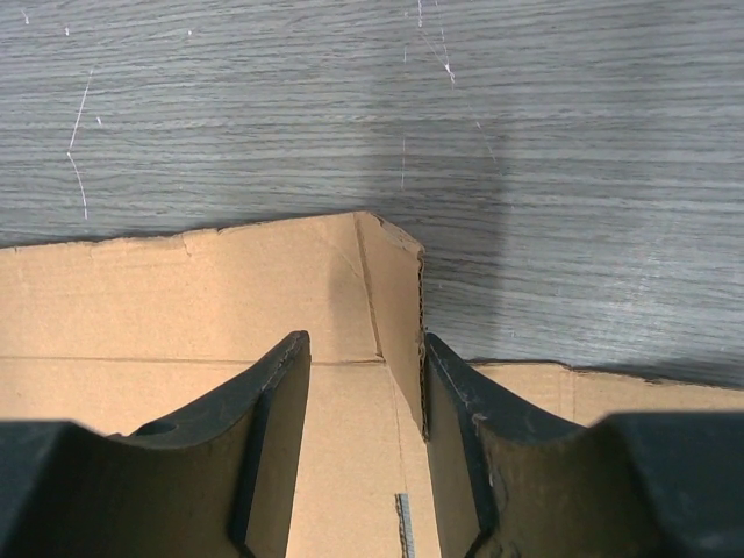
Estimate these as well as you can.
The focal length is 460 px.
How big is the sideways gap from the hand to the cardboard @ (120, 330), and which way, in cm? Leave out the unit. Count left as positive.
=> +11.4
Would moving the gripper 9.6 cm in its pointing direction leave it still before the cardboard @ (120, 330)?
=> No.
